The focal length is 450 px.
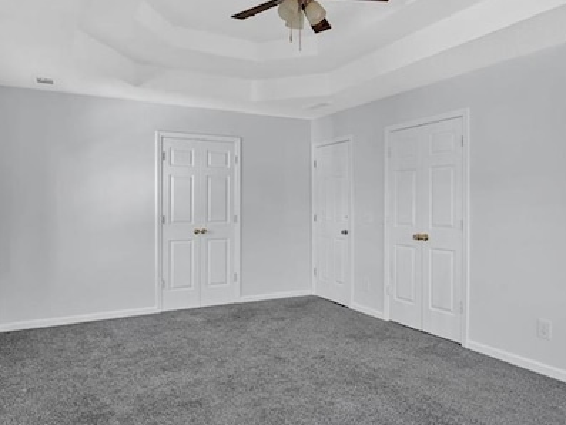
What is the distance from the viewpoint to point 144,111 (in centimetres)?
513

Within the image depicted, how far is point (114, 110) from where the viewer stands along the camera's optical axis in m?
4.97

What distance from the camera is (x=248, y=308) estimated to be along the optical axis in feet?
17.6

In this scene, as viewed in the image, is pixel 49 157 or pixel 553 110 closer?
pixel 553 110

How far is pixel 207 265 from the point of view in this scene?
18.0 feet

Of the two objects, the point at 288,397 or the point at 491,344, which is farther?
the point at 491,344

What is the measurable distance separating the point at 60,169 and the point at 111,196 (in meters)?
0.57

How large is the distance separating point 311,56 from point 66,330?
3589 millimetres

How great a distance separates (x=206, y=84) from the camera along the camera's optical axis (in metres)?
4.89

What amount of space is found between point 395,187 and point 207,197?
2.23m

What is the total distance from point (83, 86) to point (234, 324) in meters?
2.81

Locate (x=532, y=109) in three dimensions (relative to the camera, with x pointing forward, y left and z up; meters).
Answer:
(3.47, -1.88, 0.77)

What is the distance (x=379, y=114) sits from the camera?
4956mm

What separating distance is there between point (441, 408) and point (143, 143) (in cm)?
401

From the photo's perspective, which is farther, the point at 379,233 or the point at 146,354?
the point at 379,233

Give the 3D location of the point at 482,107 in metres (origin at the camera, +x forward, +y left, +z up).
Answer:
(3.83, -1.67, 0.87)

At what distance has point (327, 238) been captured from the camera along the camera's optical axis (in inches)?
232

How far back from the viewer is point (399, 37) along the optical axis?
3.88 m

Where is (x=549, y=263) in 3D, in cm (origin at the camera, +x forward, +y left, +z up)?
(332, -196, -38)

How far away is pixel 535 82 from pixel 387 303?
2.51 m

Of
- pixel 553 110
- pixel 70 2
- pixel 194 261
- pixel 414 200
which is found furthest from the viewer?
pixel 194 261

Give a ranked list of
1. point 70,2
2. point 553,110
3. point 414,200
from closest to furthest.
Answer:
1. point 70,2
2. point 553,110
3. point 414,200

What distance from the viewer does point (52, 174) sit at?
4618mm
